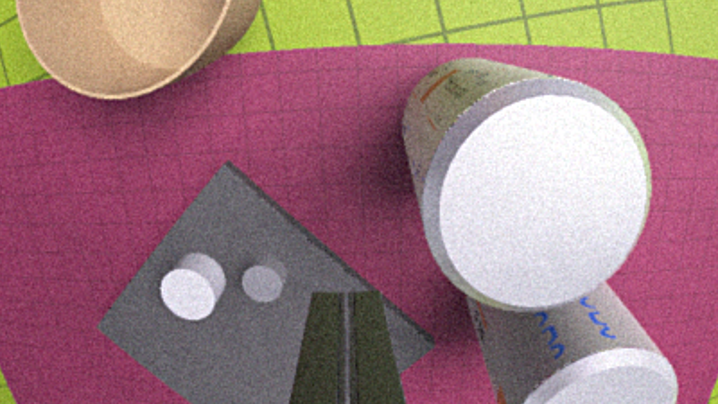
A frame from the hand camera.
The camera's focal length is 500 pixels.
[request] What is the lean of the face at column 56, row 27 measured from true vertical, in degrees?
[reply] 4
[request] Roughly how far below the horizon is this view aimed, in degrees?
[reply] 71
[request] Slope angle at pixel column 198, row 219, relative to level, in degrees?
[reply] 0
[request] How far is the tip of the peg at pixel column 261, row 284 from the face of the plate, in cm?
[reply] 1.3
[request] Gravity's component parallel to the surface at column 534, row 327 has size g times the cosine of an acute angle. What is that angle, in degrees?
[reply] 0
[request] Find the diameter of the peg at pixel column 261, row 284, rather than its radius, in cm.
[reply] 2.1
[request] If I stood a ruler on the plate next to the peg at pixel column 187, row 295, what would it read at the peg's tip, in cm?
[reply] 2.0
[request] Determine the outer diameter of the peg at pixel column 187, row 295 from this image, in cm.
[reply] 3.0
